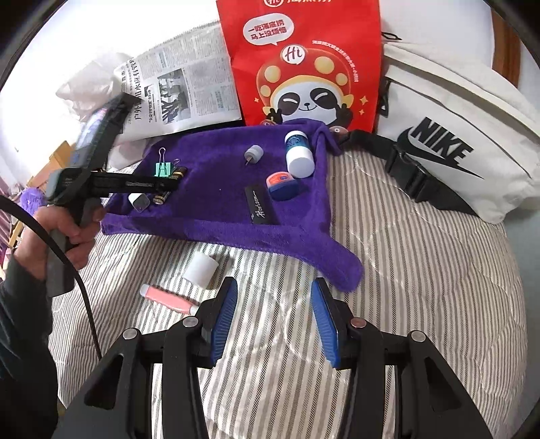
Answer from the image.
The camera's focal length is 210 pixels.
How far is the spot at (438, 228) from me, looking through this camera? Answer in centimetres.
About 20.4 centimetres
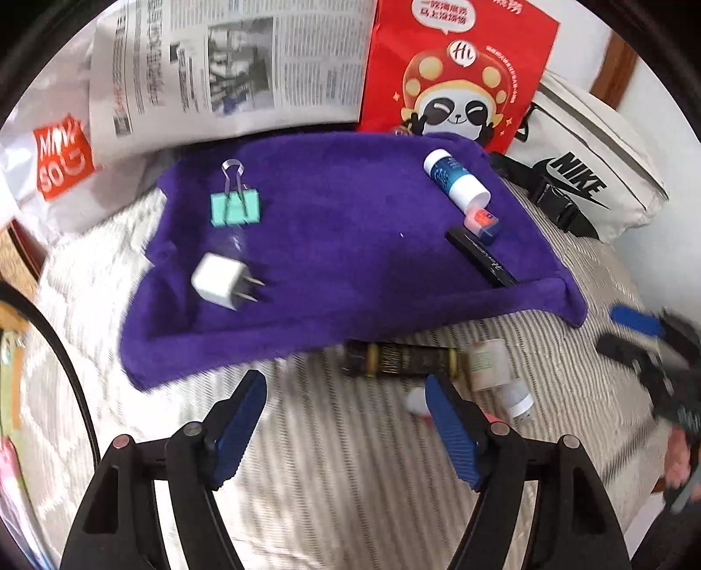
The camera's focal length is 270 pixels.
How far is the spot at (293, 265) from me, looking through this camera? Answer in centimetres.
About 19.6 centimetres
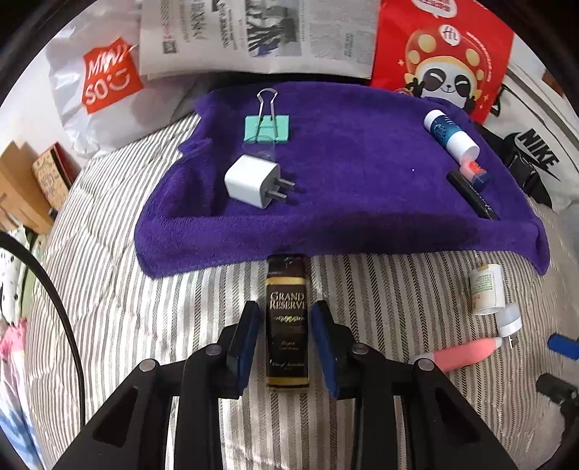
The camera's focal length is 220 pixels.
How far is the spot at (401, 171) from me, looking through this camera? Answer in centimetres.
About 17.4 centimetres
